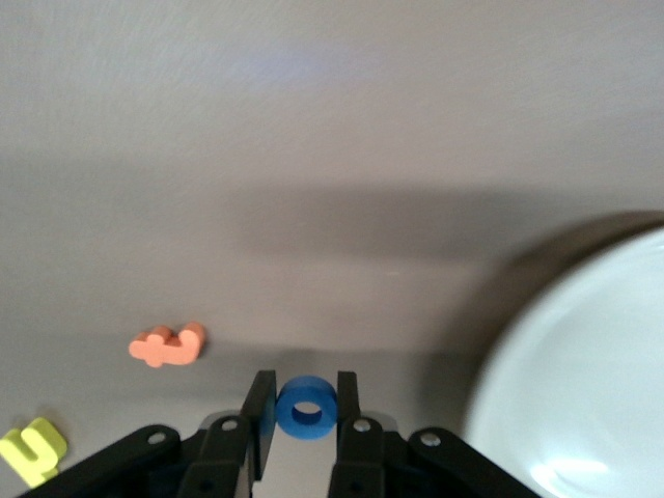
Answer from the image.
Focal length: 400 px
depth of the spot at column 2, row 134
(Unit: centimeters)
15.5 centimeters

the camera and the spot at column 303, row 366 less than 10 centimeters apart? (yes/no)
No

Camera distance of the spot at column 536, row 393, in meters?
0.185 meters

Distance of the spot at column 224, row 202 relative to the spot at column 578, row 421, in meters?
0.193 meters

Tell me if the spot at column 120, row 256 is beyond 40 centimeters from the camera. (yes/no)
No

